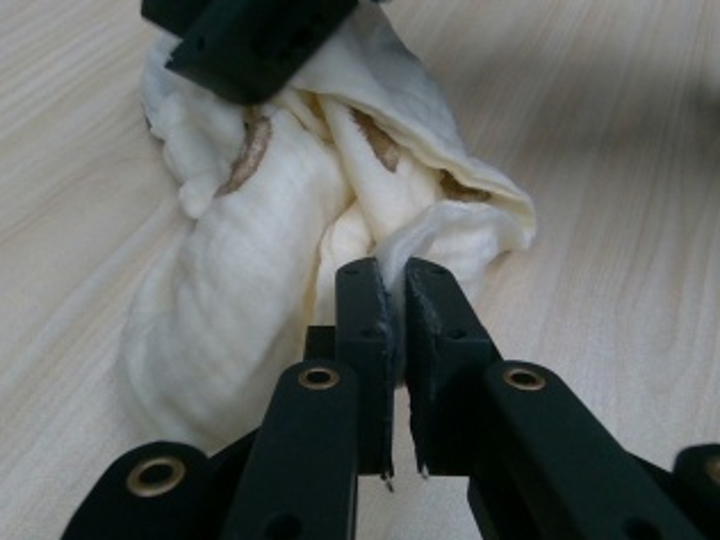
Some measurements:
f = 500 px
estimated 3D distance, pixel (105, 315) to pixel (352, 131) ... 8.5 cm
pixel (112, 119) distance from lens ... 17.3 cm
shallower of pixel (352, 131) and pixel (543, 46) ... pixel (352, 131)
lens-to-pixel (42, 199) distance ... 15.3 cm
camera range to pixel (187, 247) ... 9.7 cm
point-to-point distance pixel (112, 96)–pixel (112, 119) ... 1.2 cm
depth to pixel (112, 96) ... 17.9 cm
pixel (105, 315) z-depth ... 13.6 cm
